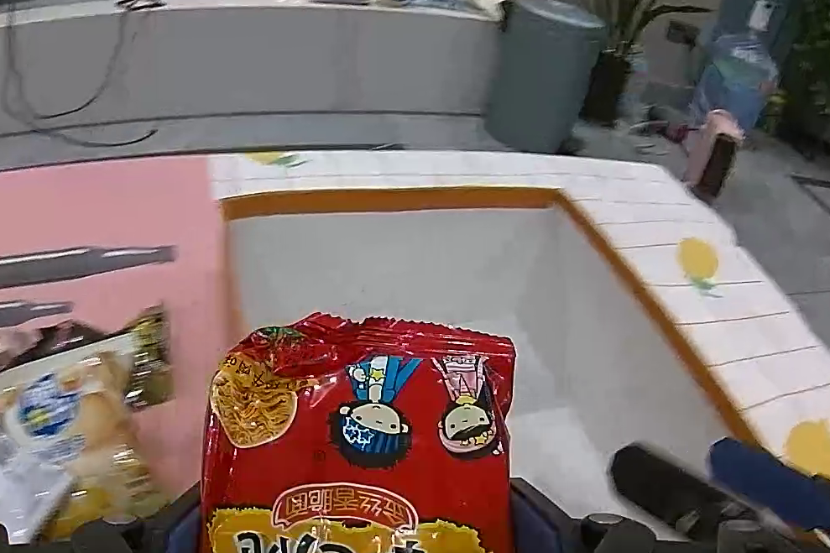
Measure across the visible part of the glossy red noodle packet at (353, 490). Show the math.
True span: about 6.4 cm
Edges: (200, 490), (508, 490)
Span in pixels = 508 - 200 = 308 px
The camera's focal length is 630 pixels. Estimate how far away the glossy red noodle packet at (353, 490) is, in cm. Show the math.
Distance from the camera = focal length * true span / span in pixels = 630 * 6.4 / 308 = 13.1 cm
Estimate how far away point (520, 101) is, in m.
1.506
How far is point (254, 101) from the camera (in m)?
1.506
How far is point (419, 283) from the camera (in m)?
0.383
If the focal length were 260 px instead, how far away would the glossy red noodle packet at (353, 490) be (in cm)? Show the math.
Distance from the camera = focal length * true span / span in pixels = 260 * 6.4 / 308 = 5.4 cm
